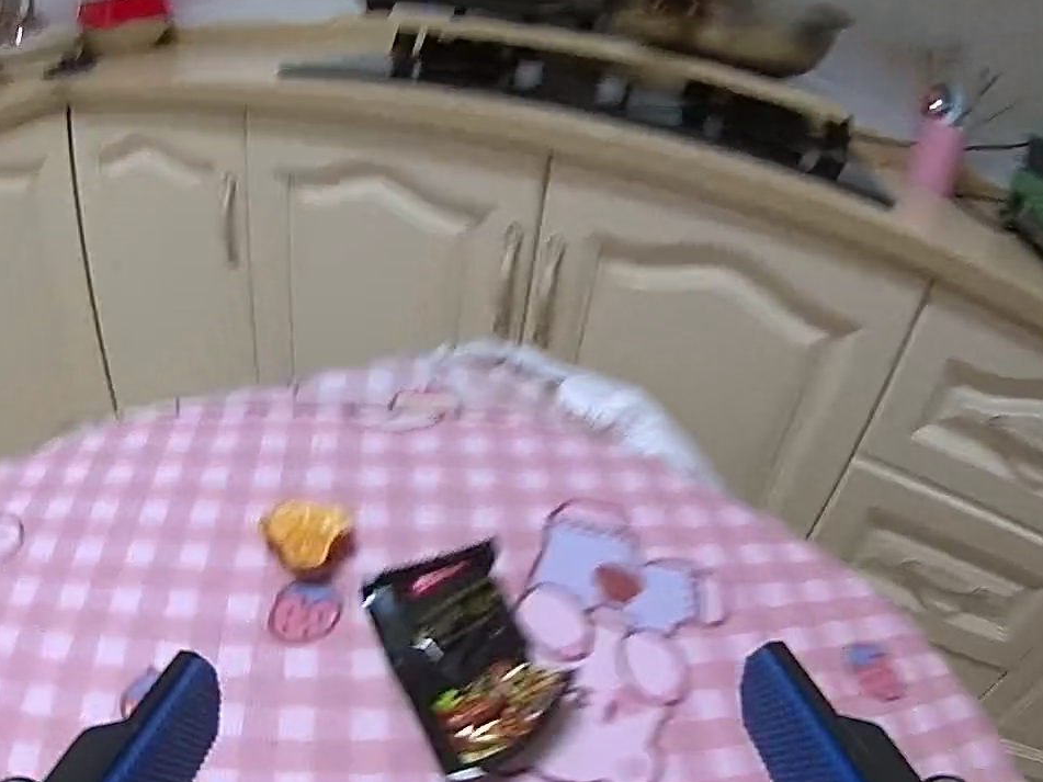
Input: Given that the black snack wrapper at pixel (467,668) won't move, must the small orange wrapper at pixel (308,531) go left or right to reach it?
Output: right
Input: Would the small orange wrapper at pixel (308,531) turn out too wide for fingers spreading to 1 cm? (Y/N)
Output: Y
Input: In the frame, which way do you look from the black snack wrapper at pixel (467,668) to find the small orange wrapper at pixel (308,531): down or up?
Output: up
